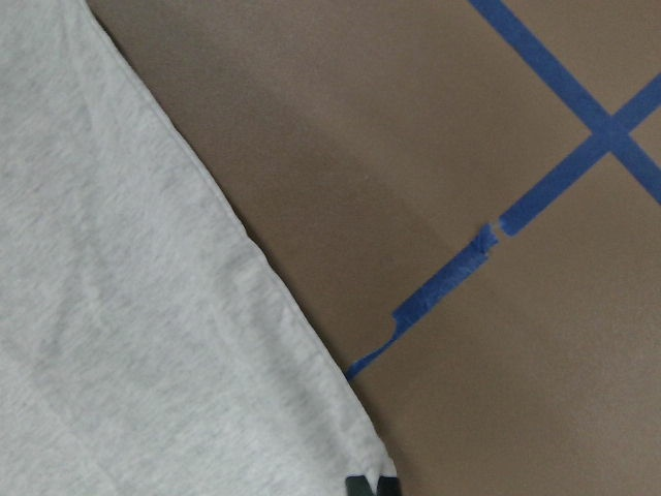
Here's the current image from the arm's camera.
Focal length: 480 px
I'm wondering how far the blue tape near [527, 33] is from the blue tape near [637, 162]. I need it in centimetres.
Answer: 7.1 cm
